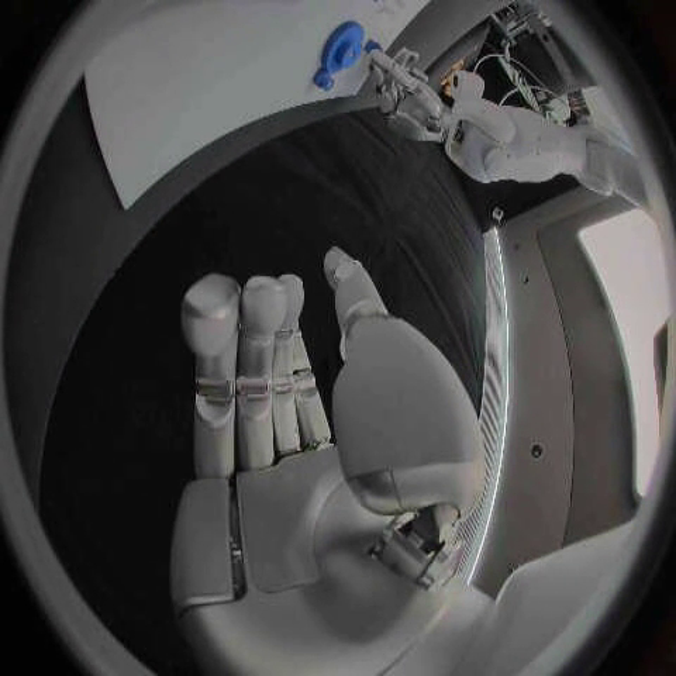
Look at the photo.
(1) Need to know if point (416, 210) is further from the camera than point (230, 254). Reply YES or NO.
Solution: YES
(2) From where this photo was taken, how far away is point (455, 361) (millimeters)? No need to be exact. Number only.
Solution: 1027
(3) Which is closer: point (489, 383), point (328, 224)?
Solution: point (328, 224)
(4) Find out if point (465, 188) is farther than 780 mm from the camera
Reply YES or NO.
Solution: YES
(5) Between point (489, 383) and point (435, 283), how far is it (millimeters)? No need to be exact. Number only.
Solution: 925
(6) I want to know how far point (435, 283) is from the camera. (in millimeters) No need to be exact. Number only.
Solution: 1017
